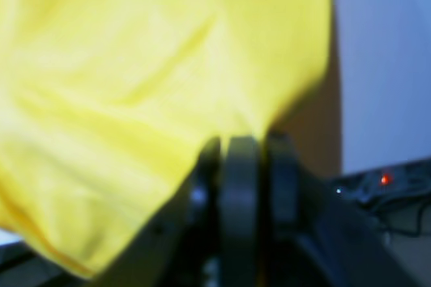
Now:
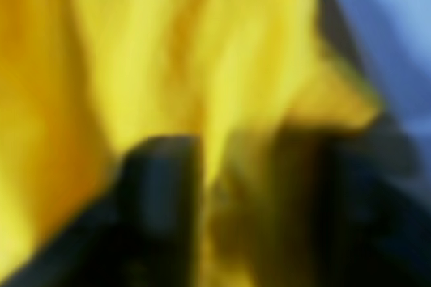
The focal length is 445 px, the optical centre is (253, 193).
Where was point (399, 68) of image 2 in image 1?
out of view
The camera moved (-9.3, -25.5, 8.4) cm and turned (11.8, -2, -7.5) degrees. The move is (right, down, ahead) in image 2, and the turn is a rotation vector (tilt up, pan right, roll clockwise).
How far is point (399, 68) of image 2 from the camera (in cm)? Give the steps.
Same point in image 1: out of view, so can't triangulate
Depth: about 11.5 cm
